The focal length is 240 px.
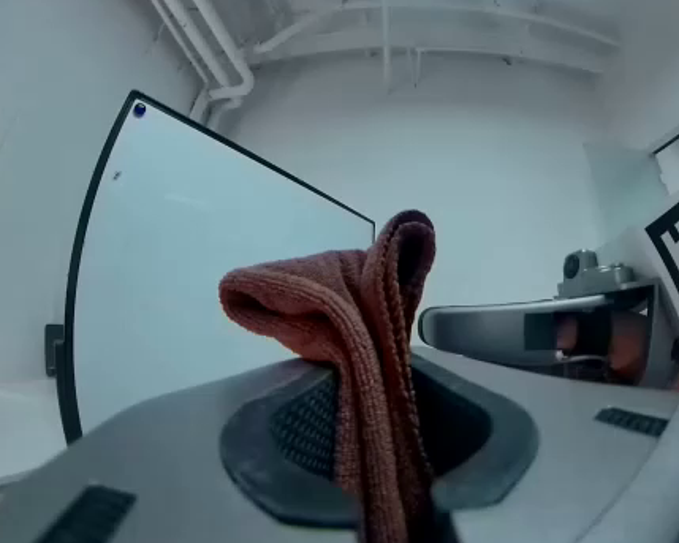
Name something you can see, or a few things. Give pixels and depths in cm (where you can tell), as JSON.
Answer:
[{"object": "whiteboard", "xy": [211, 255], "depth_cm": 62.3}, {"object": "cloth", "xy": [352, 337]}]

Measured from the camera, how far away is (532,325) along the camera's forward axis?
9.5 centimetres

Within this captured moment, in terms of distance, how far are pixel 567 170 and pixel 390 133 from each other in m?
1.502

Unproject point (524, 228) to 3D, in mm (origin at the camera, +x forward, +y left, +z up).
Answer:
(1346, -1275, 258)

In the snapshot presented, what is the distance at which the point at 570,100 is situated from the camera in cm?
129.3

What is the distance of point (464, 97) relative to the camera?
4.978 ft

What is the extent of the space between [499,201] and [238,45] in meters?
2.507

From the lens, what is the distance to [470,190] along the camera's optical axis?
144.8 cm

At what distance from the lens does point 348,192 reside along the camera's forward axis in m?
1.617

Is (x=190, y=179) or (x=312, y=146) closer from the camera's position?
(x=190, y=179)

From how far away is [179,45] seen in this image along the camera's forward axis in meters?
1.113

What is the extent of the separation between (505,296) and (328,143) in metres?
1.704

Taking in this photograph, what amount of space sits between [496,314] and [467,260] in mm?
1504

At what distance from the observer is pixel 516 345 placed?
101mm

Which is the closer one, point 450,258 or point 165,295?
point 165,295

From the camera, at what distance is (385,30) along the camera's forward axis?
1.056 m

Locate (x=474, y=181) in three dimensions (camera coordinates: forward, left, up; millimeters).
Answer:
(1448, -954, 624)
